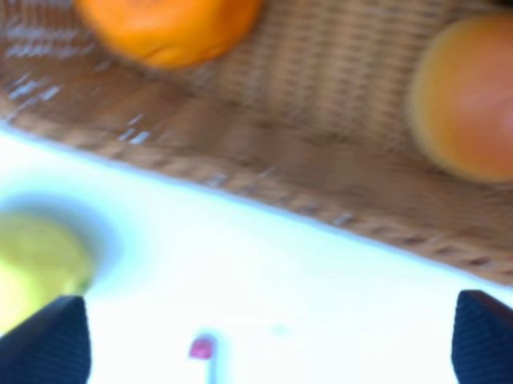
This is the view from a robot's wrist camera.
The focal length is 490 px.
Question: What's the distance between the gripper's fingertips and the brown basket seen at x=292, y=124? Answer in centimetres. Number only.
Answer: 14.7

